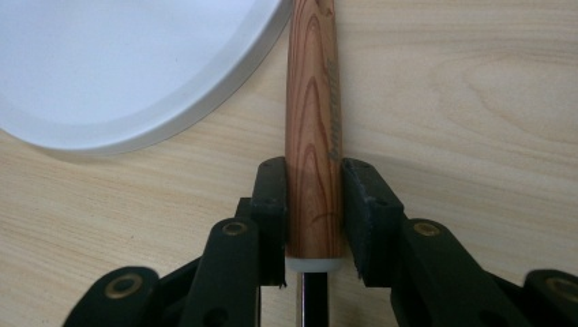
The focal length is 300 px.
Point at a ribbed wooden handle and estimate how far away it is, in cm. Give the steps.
Location: (314, 104)
Edge pixels: (286, 129), (340, 129)
Size in the image = 340 − 286 = 54 px
Real size ≈ 1.7 cm
Depth = focal length × real size ÷ size in the image = 300 × 1.7 ÷ 54 = 9.4 cm
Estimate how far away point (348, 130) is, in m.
0.121
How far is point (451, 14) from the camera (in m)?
0.119
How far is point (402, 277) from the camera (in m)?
0.070
